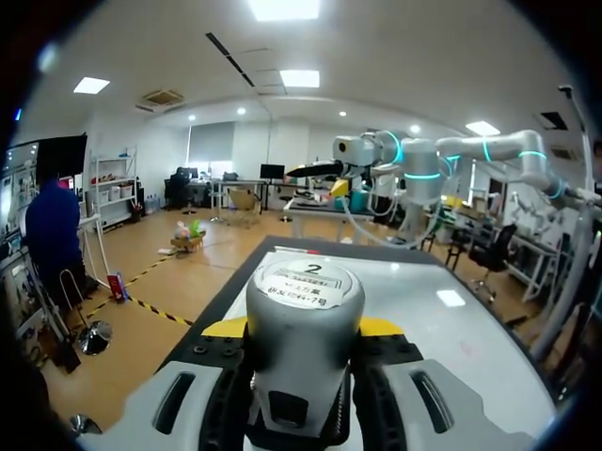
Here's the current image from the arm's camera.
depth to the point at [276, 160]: 16 ft
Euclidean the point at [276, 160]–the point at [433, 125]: 13 ft
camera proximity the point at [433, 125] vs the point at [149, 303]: The point at [149, 303]
